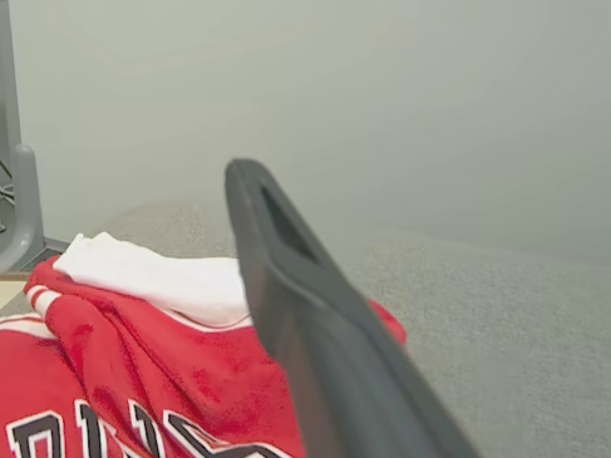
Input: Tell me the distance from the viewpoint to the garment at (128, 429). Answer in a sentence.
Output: It's roughly 9.8 inches from the lens.
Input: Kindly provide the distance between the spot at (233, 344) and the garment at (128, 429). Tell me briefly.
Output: 2.6 inches
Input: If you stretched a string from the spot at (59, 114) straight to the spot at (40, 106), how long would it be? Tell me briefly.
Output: About 1.4 inches.
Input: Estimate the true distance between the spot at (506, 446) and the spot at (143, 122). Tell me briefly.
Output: 25.2 inches or so.
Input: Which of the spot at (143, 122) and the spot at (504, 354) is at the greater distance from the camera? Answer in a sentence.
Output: The spot at (143, 122) is the more distant one.
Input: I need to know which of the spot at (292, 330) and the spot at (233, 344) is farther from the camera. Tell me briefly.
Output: The spot at (233, 344).
